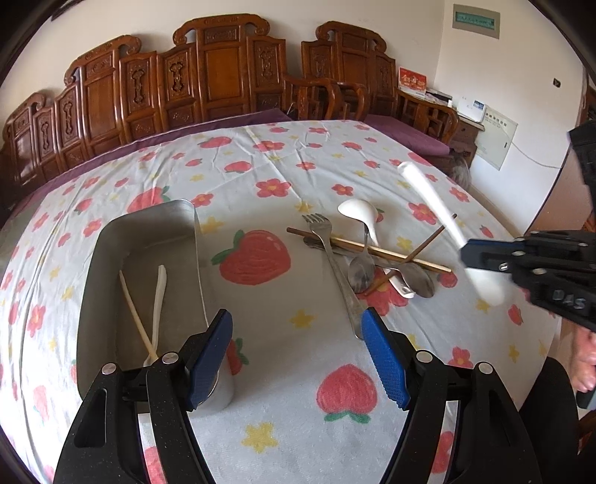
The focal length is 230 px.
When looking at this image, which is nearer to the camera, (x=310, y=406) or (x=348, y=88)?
(x=310, y=406)

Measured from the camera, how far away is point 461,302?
0.216 meters

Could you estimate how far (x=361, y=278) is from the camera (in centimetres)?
22.5

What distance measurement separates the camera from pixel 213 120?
100.1 centimetres

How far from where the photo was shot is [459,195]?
391 millimetres

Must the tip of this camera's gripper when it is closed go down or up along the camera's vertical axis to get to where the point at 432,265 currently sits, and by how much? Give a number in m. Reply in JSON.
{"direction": "up", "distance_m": 0.021}

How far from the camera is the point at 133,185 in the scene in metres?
0.347

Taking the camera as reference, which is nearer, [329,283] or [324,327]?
[324,327]

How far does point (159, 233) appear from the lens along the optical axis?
24.0 centimetres

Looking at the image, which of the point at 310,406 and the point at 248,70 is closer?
the point at 310,406

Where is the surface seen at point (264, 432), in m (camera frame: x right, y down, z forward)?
(-0.025, 0.133, 0.131)

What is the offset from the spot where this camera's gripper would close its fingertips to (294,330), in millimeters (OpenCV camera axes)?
(-3, 33, 62)

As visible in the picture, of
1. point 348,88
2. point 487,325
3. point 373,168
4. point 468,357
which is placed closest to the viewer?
point 468,357

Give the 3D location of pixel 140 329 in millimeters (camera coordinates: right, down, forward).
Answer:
(-138, 67, 158)

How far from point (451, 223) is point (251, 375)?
196mm

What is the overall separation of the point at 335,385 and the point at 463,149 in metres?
1.786

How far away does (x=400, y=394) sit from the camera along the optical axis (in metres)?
0.064

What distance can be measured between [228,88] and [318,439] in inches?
52.55

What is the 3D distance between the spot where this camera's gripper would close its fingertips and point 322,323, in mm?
77

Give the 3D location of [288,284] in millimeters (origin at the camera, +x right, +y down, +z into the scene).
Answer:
(-9, 30, 225)

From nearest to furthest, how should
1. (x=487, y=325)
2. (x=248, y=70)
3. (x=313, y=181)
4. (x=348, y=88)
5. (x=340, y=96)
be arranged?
(x=487, y=325) < (x=313, y=181) < (x=340, y=96) < (x=348, y=88) < (x=248, y=70)

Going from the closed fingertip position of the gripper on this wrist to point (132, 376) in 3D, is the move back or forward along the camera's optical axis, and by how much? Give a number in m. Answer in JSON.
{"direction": "back", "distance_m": 0.068}

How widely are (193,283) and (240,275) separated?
1.97 inches

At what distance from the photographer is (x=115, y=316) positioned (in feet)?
0.570

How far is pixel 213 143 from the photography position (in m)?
0.473

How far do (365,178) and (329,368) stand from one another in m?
0.327

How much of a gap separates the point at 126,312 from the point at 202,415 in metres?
0.131
